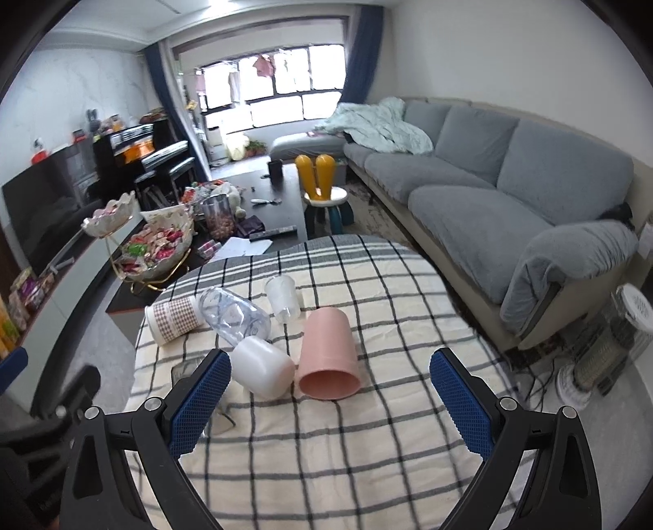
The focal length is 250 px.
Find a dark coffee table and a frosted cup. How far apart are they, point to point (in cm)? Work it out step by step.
Dark coffee table: pixel (281, 195), depth ~ 109.8 cm
Frosted cup: pixel (281, 297), depth ~ 38.3 cm
Gap in the image plane ~ 44.2 cm
Depth gap = 109.8 - 38.3 = 71.5 cm
Straight-line distance = sqrt(gap in the image plane**2 + depth gap**2) = sqrt(44.2**2 + 71.5**2) = 84.1 cm
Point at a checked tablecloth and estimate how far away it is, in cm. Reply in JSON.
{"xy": [326, 469], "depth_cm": 22.2}
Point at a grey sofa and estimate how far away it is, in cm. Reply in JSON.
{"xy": [489, 195], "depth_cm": 98.5}
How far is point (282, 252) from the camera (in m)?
0.547
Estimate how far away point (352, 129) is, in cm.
204.0
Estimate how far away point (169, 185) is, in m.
2.100
